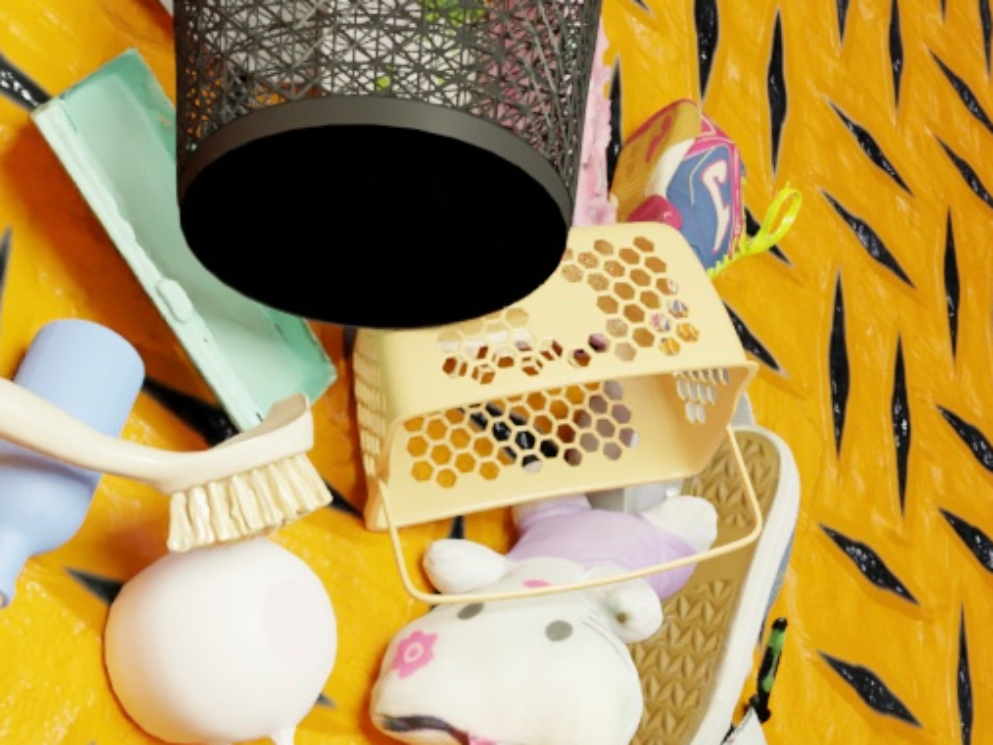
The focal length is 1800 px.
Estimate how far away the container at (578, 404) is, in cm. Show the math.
Edges: (351, 368), (756, 368)
Physical size across the view ≈ 19.8 cm
Size in the image = 756 - 351 = 405 px
Depth = focal length × physical size / size in the image = 1800 × 19.8 / 405 = 88.0 cm
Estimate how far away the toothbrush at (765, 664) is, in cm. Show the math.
Edges: (778, 618), (758, 720)
Physical size across the view ≈ 6.2 cm
Size in the image = √((778 - 758)² + (720 - 618)²) = 104 px
Depth = focal length × physical size / size in the image = 1800 × 6.2 / 104 = 107.3 cm
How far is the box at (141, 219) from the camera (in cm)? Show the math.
Edges: (99, 68), (317, 401)
Physical size across the view ≈ 17.8 cm
Size in the image = √((317 - 99)² + (401 - 68)²) = 398 px
Depth = focal length × physical size / size in the image = 1800 × 17.8 / 398 = 80.5 cm
